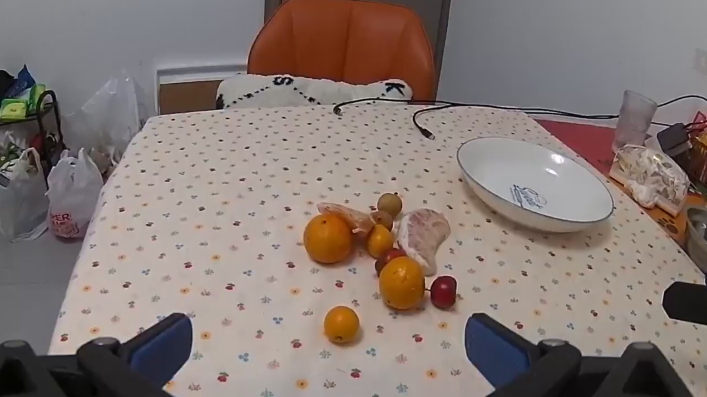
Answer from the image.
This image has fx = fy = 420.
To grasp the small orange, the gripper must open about 1 inch.
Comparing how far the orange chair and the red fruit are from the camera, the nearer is the red fruit.
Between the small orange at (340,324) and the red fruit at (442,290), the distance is 3 inches.
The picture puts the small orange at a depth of 11 inches.
